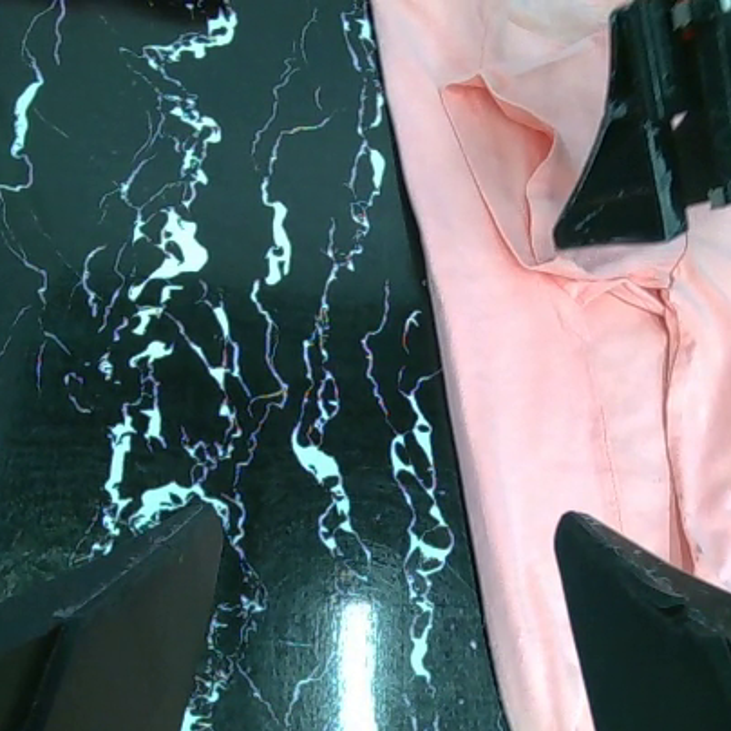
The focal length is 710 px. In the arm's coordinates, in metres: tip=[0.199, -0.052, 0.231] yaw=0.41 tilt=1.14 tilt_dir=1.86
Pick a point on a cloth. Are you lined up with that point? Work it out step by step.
Cloth: at (617, 375)
Going straight down, the gripper lands at: (277, 587)
Error right in the picture ≈ 0.202 m
Error up in the picture ≈ 0.134 m
Picture right, in the arm's axes = (cos(yaw), sin(yaw)) = (cos(0.41), sin(0.41)) = (0.917, 0.399)
Picture up, in the arm's axes = (-sin(yaw), cos(yaw)) = (-0.399, 0.917)
Move = error right × picture right + error up × picture up = 0.202 × (0.917, 0.399) + 0.134 × (-0.399, 0.917) = (0.132, 0.203) m
Target = tip + move = (0.199, -0.052) + (0.132, 0.203) = (0.331, 0.151) m
Distance to move = √(0.132² + 0.203²) = 0.242 m
Lined up (within 0.02 m)? 0.242 ≥ 0.02, so no
